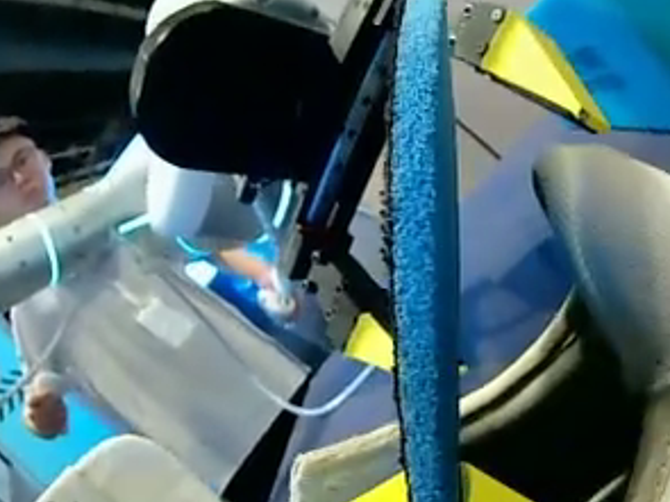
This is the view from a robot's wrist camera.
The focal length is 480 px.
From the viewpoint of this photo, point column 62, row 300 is 0.86 m away.
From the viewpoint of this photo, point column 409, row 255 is 0.07 m away.
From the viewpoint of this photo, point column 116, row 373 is 0.91 m away.
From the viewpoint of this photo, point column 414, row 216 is 0.07 m away.
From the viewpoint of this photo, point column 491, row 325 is 0.37 m away.
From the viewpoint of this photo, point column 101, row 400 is 0.89 m away.
